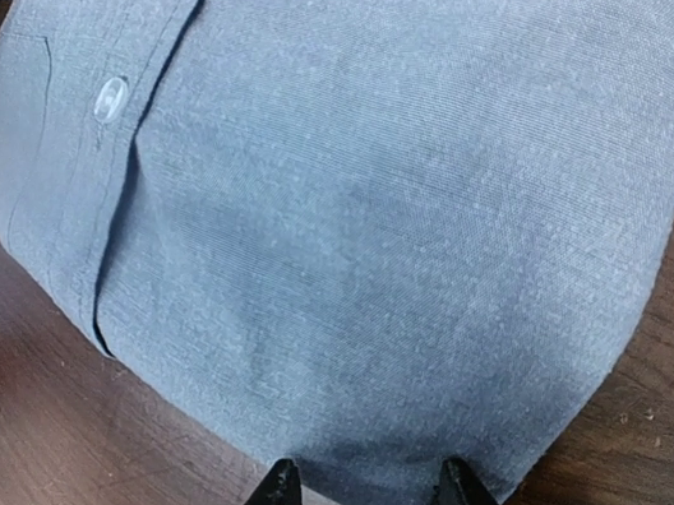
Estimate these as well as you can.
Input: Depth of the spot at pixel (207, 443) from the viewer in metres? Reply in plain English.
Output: Roughly 0.122 m from the viewpoint.
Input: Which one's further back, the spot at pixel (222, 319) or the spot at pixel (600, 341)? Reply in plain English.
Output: The more distant is the spot at pixel (222, 319).
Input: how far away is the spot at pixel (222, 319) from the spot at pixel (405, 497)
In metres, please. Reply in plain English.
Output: It comes to 0.061 m.
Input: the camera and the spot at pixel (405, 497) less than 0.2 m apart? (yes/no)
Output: yes
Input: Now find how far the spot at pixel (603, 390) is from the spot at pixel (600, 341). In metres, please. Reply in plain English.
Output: They're about 0.021 m apart.
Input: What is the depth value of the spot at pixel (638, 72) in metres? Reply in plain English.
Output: 0.064 m or so.
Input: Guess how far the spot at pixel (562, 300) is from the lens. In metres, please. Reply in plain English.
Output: 0.073 m or so.
